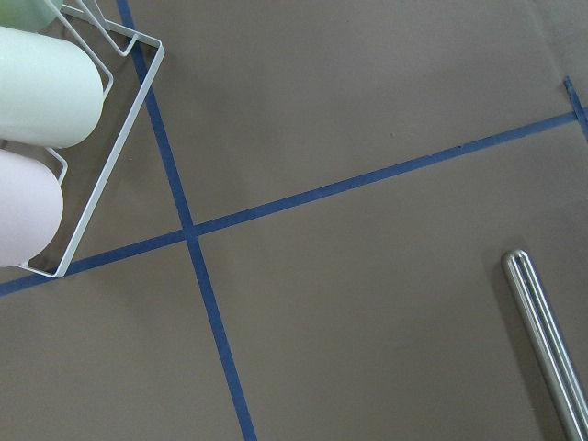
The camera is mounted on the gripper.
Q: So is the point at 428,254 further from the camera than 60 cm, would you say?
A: no
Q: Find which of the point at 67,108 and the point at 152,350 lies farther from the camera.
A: the point at 152,350
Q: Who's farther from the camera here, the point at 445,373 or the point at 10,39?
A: the point at 445,373
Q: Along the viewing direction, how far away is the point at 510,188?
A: 40.7 cm
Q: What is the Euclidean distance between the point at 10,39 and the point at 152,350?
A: 24.3 cm
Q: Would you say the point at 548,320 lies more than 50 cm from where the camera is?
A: no
